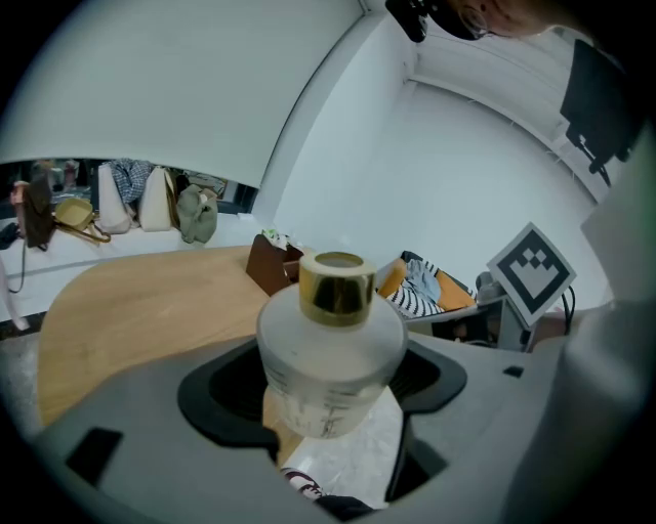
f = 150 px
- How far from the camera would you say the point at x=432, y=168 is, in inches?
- 50.8 in
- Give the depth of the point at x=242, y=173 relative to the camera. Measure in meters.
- 0.776 m
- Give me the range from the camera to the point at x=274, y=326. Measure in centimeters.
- 8.2 cm
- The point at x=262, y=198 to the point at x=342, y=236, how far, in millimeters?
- 1057 mm
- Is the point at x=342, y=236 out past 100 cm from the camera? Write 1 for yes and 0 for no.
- 1
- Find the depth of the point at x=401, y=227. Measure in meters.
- 1.530 m
